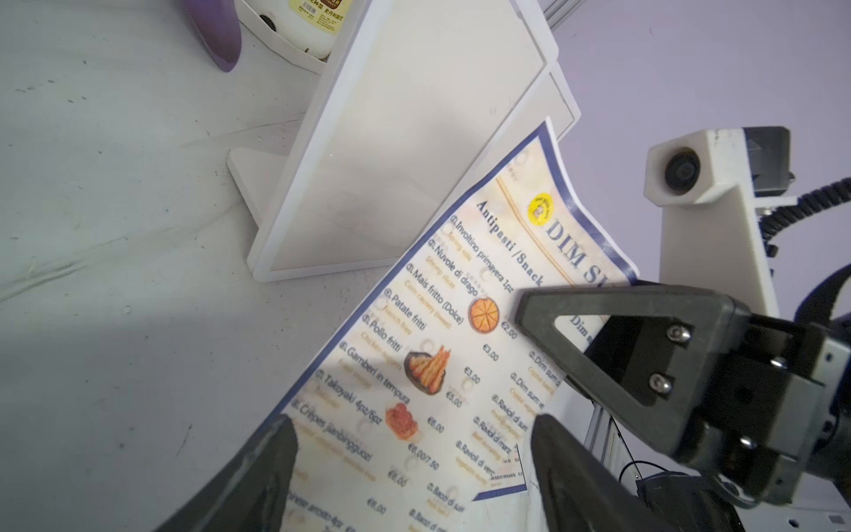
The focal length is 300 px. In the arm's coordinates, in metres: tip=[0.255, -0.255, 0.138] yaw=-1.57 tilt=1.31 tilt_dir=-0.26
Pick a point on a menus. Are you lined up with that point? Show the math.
Menus: at (415, 401)
Spot straight below the gripper: (336, 456)
Error right in the image ≈ 0.018 m
Error up in the image ≈ 0.018 m
Image right, in the arm's axes = (cos(yaw), sin(yaw)) = (cos(-1.57), sin(-1.57)) = (0.001, -1.000)
Image up, in the arm's axes = (-sin(yaw), cos(yaw)) = (1.000, 0.001)
Move = error right · image right + error up · image up = 0.018 · (0.001, -1.000) + 0.018 · (1.000, 0.001) = (0.018, -0.018) m
Goal = tip + move = (0.255, -0.255) + (0.018, -0.018) = (0.273, -0.273) m
Length of the move = √(0.018² + (-0.018)²) = 0.025 m
Lined up (within 0.02 m)? 0.025 ≥ 0.02, so no
